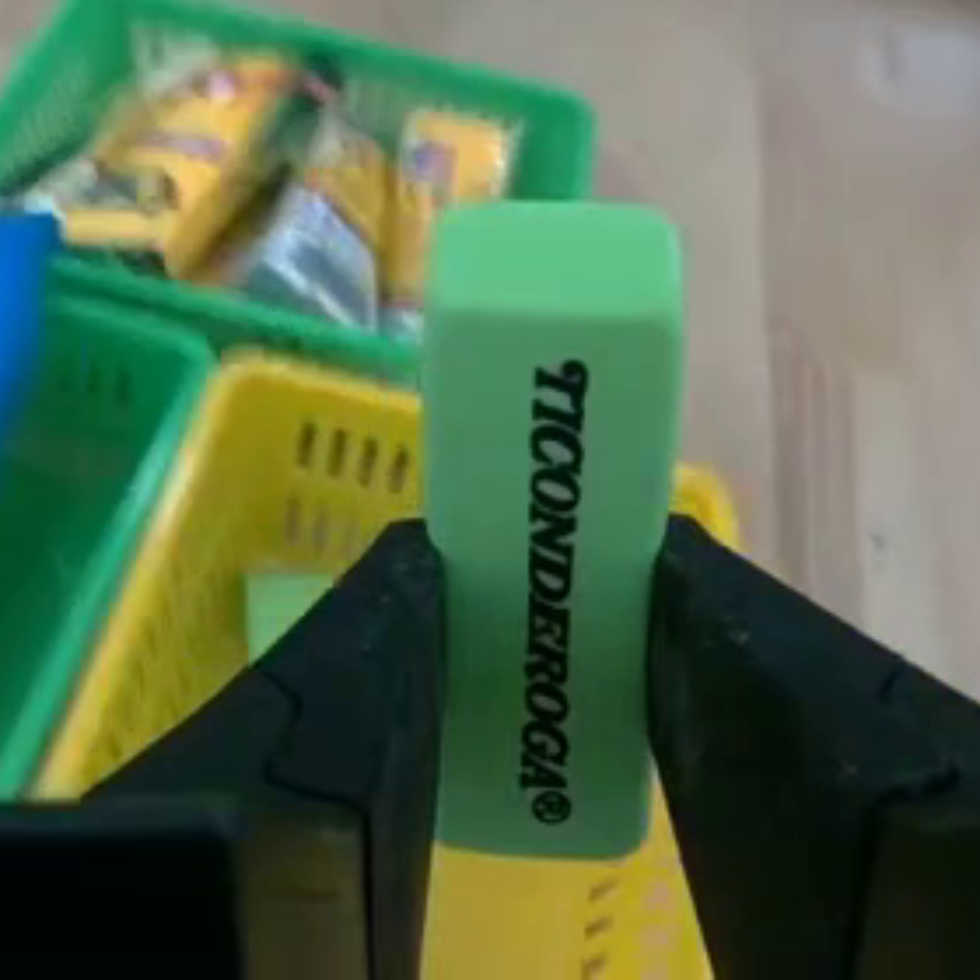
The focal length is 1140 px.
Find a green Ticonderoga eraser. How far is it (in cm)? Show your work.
Position in the image: (551, 292)
Endpoints: (432, 530), (663, 530)
Span in pixels = 663 − 432 = 231 px
Actual span ≈ 1.9 cm
Distance from the camera = focal length × actual span ÷ span in pixels = 1140 × 1.9 ÷ 231 = 9.4 cm
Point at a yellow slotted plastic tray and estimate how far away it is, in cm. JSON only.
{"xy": [295, 474], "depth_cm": 25.5}
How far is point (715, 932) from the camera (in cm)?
8.3
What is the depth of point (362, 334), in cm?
25.1
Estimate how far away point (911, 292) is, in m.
0.389
